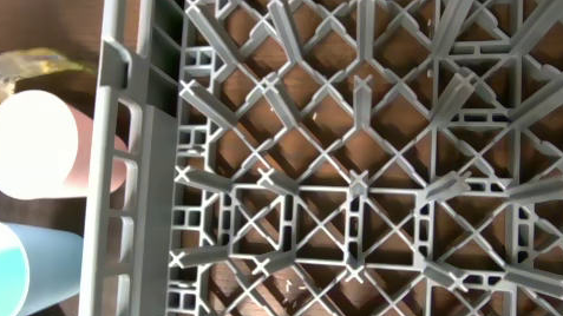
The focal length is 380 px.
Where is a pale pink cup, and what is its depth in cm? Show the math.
Position in the image: (39, 130)
Edge pixels: (37, 91), (37, 198)
Apparent span = 198 − 91 = 107 px
True span ≈ 7.5 cm
Distance = focal length × true span / apparent span = 380 × 7.5 / 107 = 26.6 cm
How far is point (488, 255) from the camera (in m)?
0.27
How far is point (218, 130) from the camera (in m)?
0.31
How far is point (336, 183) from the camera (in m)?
0.29
